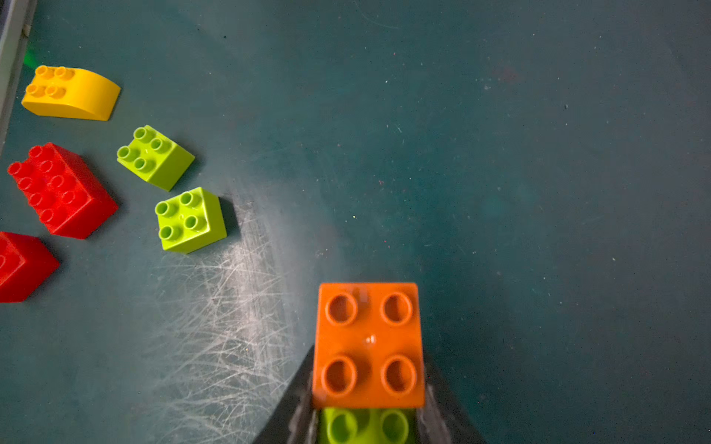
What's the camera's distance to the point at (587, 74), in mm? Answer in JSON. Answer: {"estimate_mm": 211}
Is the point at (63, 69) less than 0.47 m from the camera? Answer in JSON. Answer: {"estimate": true}
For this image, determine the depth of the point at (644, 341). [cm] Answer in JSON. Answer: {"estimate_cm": 15.6}
